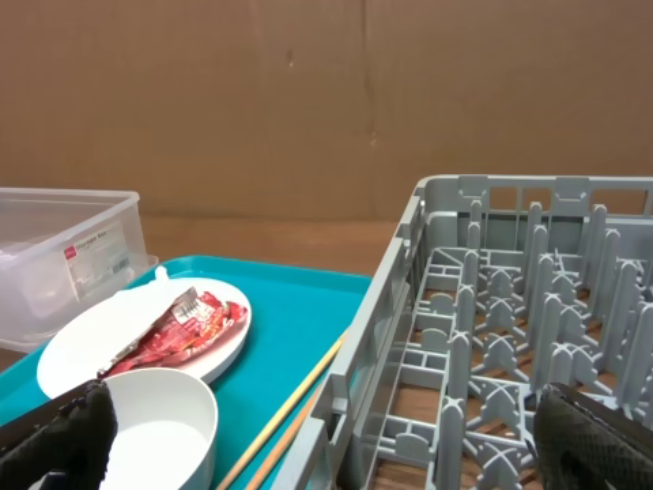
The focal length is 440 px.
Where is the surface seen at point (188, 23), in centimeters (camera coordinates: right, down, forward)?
(-18.7, -29.9, 59.0)

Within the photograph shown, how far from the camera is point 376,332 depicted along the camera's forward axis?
0.28 meters

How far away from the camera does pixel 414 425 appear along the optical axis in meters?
0.29

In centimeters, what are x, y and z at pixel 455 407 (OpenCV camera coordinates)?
(5.9, 7.4, 20.1)

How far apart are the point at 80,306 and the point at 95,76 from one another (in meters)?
0.40

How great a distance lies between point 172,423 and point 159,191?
505 mm

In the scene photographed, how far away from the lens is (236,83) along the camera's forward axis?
0.61 metres

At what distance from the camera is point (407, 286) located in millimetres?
366

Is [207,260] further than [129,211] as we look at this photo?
Yes

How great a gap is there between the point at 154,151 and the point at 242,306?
401 mm

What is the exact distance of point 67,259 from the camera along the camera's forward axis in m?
0.43

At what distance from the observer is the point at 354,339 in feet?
0.80

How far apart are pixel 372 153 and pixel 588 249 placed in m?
0.29

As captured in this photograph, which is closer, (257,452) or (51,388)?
(257,452)

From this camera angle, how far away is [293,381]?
35.7 cm

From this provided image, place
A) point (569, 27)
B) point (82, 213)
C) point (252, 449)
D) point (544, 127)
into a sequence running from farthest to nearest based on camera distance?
point (82, 213), point (544, 127), point (569, 27), point (252, 449)

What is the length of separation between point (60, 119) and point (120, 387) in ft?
1.99

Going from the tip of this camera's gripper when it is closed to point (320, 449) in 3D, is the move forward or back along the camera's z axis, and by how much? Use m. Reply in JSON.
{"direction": "forward", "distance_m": 0.095}

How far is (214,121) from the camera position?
64.5 cm

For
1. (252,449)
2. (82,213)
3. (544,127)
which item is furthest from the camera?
(82,213)

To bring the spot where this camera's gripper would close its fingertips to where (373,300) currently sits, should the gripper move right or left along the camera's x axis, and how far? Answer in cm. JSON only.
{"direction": "right", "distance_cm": 3.0}

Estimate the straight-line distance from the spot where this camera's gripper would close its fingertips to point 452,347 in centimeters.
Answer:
17.5

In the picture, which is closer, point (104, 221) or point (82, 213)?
point (104, 221)

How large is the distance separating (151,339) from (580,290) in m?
0.40

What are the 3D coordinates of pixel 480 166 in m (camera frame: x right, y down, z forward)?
(0.196, -0.099, 0.562)

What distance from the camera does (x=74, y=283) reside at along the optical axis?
439 mm

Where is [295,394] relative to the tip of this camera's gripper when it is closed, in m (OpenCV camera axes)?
(-0.022, 0.079, 0.242)
